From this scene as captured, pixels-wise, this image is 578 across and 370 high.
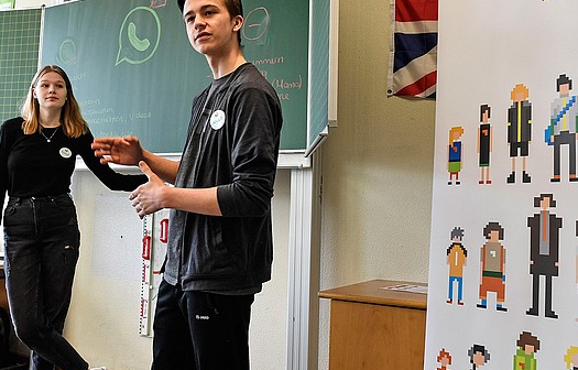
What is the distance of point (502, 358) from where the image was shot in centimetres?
150

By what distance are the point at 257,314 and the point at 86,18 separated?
1.98 m

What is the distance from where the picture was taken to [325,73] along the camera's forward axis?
7.09 feet

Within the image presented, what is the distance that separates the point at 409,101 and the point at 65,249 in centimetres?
159

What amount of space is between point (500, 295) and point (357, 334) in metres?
0.66

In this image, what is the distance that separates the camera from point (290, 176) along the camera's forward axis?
2992mm

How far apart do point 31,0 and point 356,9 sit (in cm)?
240

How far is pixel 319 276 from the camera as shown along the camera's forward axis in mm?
2881

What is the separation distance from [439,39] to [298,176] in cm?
124

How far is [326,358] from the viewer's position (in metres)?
2.84

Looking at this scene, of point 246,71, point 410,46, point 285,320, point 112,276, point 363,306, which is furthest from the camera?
point 112,276

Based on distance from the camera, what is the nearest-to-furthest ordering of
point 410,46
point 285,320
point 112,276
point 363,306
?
point 363,306 < point 410,46 < point 285,320 < point 112,276

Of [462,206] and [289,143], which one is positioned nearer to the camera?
[462,206]

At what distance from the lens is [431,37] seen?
2485 mm

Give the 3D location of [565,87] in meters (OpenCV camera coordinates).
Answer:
(0.63, -0.22, 1.44)

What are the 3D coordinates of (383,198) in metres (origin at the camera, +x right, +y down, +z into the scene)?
(0.41, 0.06, 2.75)

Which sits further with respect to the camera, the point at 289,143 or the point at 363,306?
the point at 289,143

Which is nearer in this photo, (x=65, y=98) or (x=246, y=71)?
(x=246, y=71)

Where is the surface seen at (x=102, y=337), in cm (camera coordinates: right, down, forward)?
(-107, 87, 356)

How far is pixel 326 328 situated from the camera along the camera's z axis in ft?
9.42

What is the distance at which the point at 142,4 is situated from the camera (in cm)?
336

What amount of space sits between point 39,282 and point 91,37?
5.24 feet

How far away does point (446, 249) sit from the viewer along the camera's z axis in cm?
165
